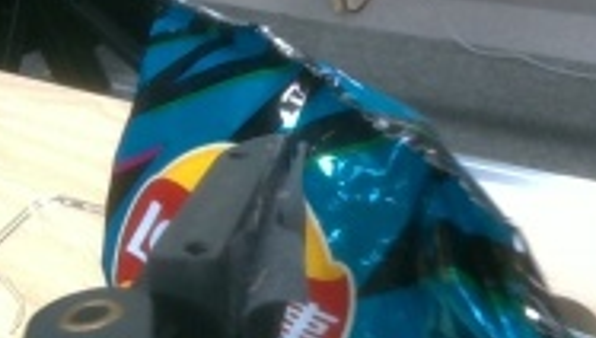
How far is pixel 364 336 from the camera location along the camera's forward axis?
0.10 meters

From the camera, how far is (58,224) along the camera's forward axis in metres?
0.33

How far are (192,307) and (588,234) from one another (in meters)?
0.30

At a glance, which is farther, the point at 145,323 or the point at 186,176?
the point at 186,176

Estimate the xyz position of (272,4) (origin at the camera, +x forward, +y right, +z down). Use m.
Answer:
(1.830, -0.062, -0.431)

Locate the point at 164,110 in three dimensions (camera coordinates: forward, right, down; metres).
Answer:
(0.170, -0.031, -0.014)

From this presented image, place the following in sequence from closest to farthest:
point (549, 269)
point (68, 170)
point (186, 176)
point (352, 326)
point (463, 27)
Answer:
point (352, 326) < point (186, 176) < point (549, 269) < point (68, 170) < point (463, 27)

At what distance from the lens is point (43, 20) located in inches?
58.06

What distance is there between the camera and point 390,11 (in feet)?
5.62

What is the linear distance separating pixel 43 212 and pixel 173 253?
10.31 inches

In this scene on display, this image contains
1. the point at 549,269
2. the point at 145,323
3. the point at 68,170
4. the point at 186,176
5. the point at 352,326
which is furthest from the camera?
the point at 68,170

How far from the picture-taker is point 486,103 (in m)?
1.40

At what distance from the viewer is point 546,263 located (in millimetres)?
324

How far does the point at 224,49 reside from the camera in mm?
164

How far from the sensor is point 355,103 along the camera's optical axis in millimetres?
116

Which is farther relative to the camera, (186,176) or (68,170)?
(68,170)

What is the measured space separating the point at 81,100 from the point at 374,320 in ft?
1.49

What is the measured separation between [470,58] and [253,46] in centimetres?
143.7

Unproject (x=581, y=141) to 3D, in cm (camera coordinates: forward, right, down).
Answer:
(126.0, 54.1, -5.1)

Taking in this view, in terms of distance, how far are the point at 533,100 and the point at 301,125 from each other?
134.3cm

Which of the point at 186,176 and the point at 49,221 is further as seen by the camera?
the point at 49,221

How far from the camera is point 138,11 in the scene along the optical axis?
4.702ft

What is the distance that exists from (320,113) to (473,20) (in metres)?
1.59
